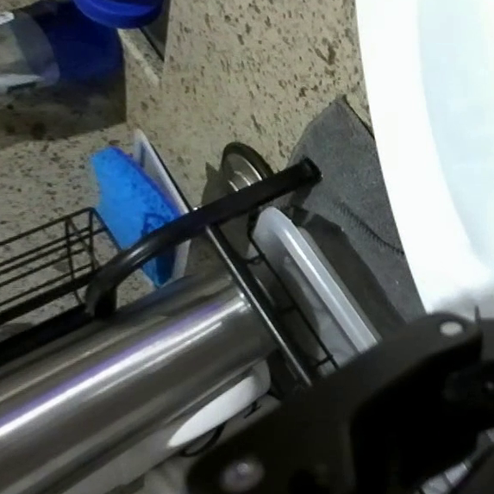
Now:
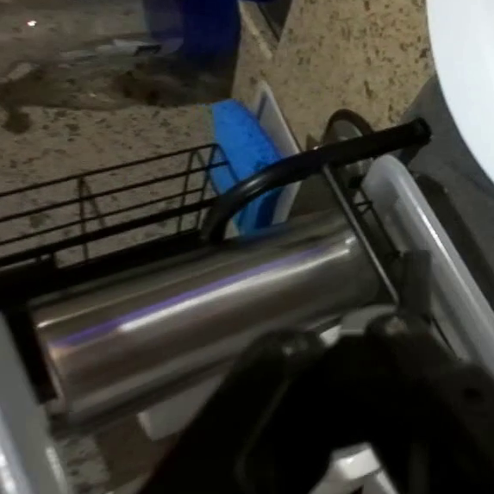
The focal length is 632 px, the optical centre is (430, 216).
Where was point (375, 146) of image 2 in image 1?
[265, 193]
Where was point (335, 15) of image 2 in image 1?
[212, 46]
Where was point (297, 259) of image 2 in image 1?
[188, 323]
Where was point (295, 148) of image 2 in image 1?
[179, 200]
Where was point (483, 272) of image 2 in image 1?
[387, 312]
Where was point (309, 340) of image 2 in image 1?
on the gripper
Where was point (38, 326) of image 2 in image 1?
out of view
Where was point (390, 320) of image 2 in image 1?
on the gripper
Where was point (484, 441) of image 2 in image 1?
on the gripper
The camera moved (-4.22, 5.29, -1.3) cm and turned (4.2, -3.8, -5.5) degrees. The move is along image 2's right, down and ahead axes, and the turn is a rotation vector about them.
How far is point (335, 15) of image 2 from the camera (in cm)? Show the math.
In image 1: (212, 46)
Lens distortion: small
Corrected for the turn = (212, 46) rotated by (-4.2, 3.8, 5.5) degrees = (276, 80)
Disparity in y = 80 - 15 = 65 px
Pixels from centre = 80 - 216 = -136 px
Depth = (focal length * move down - pixels from centre * move ahead) / disparity = (632 * 5.29 - (-136) * (-1.3)) / 65 = (3343.28 - 176.8) / 65 = 3166.48 / 65 = 48.7 cm
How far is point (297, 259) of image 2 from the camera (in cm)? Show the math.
In image 1: (188, 323)
Lens distortion: small
Corrected for the turn = (188, 323) rotated by (-4.2, 3.8, 5.5) degrees = (221, 347)
Disparity in y = 347 - 259 = 88 px
Pixels from centre = 347 - 216 = 131 px
Depth = (focal length * move down - pixels from centre * move ahead) / disparity = (632 * 5.29 - 131 * (-1.3)) / 88 = (3343.28 - (-170.3)) / 88 = 3513.58 / 88 = 39.9 cm
